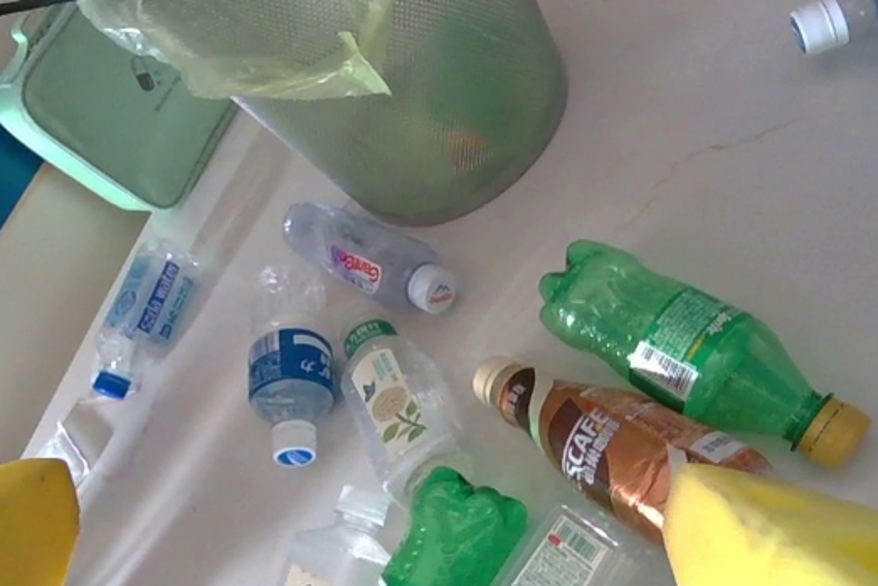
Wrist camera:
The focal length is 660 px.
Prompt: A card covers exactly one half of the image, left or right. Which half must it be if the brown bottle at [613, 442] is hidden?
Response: right

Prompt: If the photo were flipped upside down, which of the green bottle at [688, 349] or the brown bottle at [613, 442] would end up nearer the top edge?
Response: the brown bottle

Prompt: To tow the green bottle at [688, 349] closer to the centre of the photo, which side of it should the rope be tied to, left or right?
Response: left

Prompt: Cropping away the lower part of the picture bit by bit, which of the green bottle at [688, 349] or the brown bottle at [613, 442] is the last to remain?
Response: the green bottle

